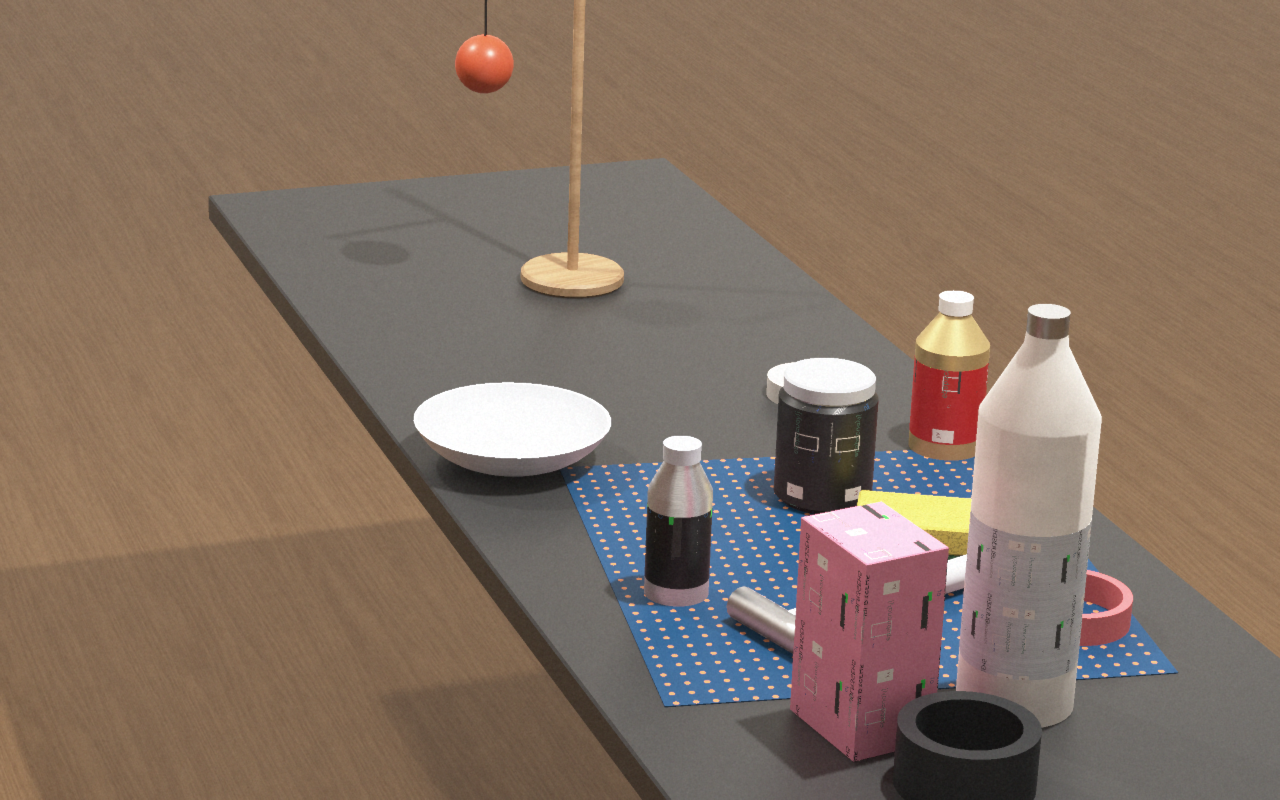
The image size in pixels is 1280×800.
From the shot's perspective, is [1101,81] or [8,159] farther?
[1101,81]

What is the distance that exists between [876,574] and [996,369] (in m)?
2.67

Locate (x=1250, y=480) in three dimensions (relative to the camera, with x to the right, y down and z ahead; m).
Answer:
(0.881, 0.116, 4.377)

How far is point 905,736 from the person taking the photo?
2114 millimetres

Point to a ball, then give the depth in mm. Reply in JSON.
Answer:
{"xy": [484, 64], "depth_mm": 2922}

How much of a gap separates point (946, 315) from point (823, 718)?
0.57 m

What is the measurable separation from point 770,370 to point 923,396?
7.82 inches

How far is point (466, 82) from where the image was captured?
2.94 m

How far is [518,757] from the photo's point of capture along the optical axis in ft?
11.62

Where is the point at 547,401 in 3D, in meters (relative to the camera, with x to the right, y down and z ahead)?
(-0.083, 0.001, 2.720)

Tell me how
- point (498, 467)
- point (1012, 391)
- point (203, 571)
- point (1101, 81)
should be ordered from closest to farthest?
1. point (1012, 391)
2. point (498, 467)
3. point (203, 571)
4. point (1101, 81)

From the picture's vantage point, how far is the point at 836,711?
2.18m

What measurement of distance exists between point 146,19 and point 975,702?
4638mm

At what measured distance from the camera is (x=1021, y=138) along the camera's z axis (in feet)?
19.38

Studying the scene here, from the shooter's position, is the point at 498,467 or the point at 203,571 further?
the point at 203,571

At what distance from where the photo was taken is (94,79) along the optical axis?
19.906 ft

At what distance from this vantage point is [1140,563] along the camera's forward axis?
2.51m

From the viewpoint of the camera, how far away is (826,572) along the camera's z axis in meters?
2.17

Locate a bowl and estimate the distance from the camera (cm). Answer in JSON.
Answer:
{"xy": [512, 427], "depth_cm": 271.0}
